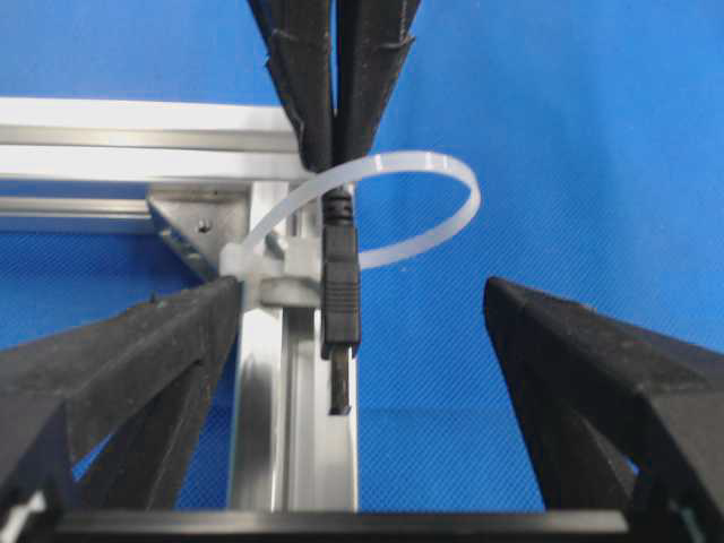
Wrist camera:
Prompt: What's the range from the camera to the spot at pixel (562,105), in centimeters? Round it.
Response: 27 centimeters

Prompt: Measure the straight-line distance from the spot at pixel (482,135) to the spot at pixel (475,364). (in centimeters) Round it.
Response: 9 centimeters

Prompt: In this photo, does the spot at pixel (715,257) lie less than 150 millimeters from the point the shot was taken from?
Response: no

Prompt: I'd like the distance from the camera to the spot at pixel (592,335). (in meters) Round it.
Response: 0.11 meters

